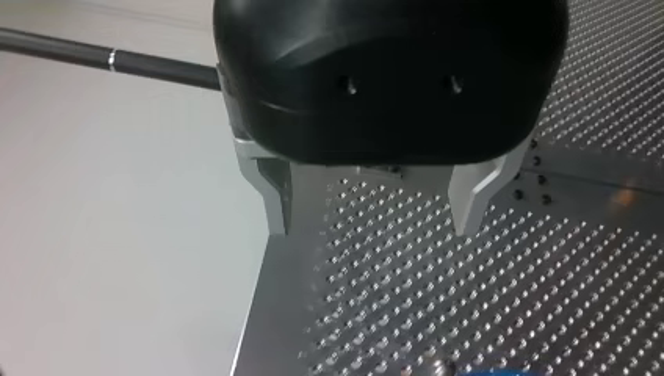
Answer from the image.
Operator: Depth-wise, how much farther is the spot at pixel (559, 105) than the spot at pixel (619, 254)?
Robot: 6.0 inches
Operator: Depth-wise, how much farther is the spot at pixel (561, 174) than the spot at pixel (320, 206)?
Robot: 3.2 inches
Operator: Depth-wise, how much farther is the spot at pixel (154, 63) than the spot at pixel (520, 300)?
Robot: 7.4 inches
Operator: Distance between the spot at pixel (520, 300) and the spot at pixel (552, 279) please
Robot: 1.8 inches
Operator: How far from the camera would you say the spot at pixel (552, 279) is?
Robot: 18.0 inches
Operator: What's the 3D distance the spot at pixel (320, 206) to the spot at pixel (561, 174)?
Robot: 11.5 inches
